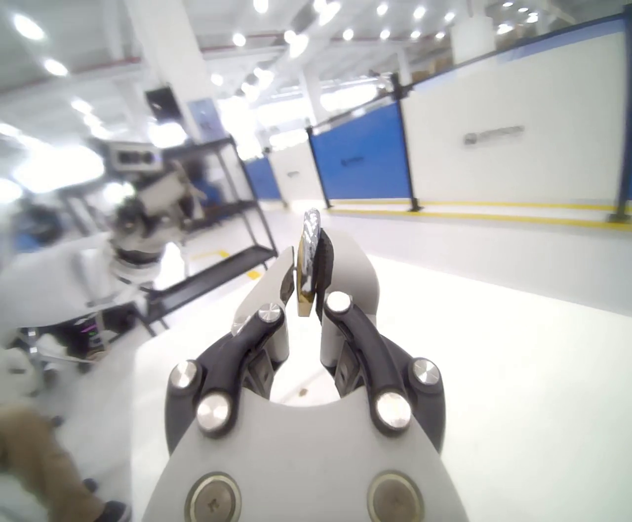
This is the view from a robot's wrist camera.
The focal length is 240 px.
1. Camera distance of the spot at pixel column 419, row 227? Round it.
82 in
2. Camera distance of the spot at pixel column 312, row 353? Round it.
16 in
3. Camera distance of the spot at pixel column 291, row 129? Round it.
232 in
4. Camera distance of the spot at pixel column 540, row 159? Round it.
59 in
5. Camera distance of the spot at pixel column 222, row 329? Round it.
21 in
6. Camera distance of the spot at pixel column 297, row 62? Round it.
199 in
